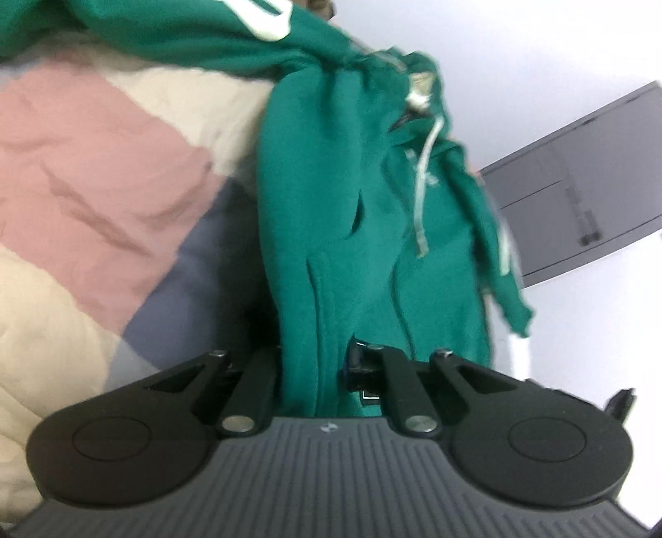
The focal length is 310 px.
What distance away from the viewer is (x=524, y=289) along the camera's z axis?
4.210 feet

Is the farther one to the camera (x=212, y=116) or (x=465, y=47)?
(x=465, y=47)

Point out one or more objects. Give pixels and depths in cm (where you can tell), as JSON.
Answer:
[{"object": "green zip hoodie", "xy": [352, 248]}, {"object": "patchwork bedspread", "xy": [83, 186], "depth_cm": 16.3}, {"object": "grey door", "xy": [579, 206], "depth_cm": 118.5}]

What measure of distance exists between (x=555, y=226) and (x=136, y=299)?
5.554 feet

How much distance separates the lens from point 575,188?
1.238m

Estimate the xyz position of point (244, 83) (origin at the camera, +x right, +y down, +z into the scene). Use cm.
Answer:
(-10.3, -21.3, 31.6)

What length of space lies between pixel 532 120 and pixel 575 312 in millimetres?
1189

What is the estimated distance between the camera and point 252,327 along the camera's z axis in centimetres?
22.9

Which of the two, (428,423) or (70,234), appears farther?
(70,234)

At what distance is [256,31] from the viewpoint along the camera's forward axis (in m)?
0.268

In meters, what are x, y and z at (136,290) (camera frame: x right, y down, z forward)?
(-0.126, 0.018, 0.171)

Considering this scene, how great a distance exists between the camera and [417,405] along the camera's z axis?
0.220 feet

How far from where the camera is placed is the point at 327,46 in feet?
1.213

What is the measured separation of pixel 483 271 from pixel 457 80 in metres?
1.366

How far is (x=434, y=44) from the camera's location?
126.5 cm

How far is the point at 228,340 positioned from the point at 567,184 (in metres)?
1.810

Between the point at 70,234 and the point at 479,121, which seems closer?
the point at 70,234

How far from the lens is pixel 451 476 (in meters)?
0.044
